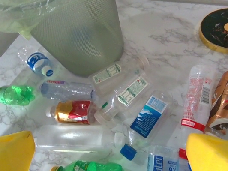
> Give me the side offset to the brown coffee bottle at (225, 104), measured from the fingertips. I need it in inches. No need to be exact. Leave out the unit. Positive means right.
9
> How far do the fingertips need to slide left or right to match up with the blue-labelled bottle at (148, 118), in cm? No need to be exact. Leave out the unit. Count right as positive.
8
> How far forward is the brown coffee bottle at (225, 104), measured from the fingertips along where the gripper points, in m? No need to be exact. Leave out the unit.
0.21
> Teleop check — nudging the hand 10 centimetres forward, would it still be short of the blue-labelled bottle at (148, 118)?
Yes.
